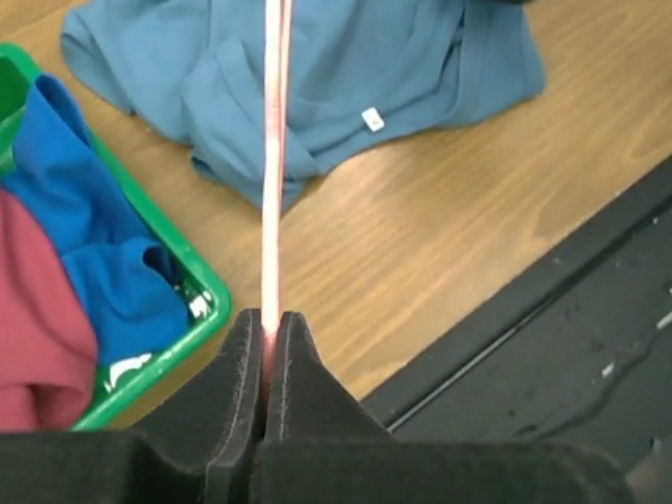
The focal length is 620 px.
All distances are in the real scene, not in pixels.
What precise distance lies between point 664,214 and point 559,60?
0.487 feet

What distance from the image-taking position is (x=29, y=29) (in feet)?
1.54

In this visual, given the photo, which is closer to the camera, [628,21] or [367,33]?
[367,33]

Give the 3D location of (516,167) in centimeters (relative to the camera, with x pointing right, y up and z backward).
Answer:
(14.0, 6.6, -48.7)

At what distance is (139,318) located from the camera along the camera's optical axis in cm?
40.8

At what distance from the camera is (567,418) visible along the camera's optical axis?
0.45 metres

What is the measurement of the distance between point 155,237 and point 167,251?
0.01m

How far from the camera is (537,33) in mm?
512

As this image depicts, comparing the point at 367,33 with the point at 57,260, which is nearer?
the point at 57,260

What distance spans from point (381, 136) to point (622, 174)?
0.19 m

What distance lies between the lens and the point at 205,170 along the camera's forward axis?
0.45 meters

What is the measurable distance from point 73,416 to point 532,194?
369mm

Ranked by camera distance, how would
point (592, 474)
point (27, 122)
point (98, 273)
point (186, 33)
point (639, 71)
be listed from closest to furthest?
point (592, 474), point (27, 122), point (98, 273), point (186, 33), point (639, 71)

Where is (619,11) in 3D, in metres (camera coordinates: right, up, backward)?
(0.237, 0.201, -0.524)

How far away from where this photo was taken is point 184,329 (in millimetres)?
416

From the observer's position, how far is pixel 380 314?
45.3cm

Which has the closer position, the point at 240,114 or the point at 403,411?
the point at 240,114

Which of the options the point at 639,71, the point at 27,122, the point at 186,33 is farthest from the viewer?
the point at 639,71

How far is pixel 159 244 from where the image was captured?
1.288 ft

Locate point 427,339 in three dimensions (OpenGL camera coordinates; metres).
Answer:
(0.066, -0.063, -0.453)

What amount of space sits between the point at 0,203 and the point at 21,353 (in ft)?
0.33

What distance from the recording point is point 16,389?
0.37 meters

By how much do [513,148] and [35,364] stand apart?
0.38 meters
